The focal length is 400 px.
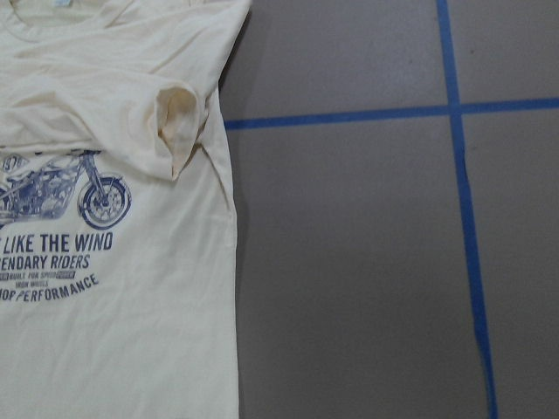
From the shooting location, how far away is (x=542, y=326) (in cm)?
30.3

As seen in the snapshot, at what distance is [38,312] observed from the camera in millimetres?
361

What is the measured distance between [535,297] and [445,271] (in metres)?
0.067

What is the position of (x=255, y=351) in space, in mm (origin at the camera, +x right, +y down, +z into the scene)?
(-21, 117, 330)

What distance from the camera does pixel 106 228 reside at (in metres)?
0.375

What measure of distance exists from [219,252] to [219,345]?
7.7cm

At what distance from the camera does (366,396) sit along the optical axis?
31.0cm

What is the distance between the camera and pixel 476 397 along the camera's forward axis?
298 millimetres

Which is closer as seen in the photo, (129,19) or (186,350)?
(186,350)

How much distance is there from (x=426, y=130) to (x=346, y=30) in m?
0.127

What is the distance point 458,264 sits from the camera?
323mm

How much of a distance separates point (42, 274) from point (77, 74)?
20.9cm

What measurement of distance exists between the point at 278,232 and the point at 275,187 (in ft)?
0.136

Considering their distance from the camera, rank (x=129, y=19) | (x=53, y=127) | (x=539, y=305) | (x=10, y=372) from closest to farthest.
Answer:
(x=539, y=305), (x=10, y=372), (x=53, y=127), (x=129, y=19)

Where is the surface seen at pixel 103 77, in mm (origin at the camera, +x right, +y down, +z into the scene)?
(-184, -136, 419)

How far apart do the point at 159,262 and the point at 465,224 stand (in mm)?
263

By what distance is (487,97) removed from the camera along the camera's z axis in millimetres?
352

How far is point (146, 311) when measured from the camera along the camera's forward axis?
1.151 feet

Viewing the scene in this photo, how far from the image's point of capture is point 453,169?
34.1cm

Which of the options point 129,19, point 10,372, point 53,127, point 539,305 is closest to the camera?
point 539,305

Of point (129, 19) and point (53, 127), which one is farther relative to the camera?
point (129, 19)

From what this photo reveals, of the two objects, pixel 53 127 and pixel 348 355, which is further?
pixel 53 127

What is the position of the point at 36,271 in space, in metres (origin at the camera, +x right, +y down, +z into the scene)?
(-0.228, 0.059, 0.376)
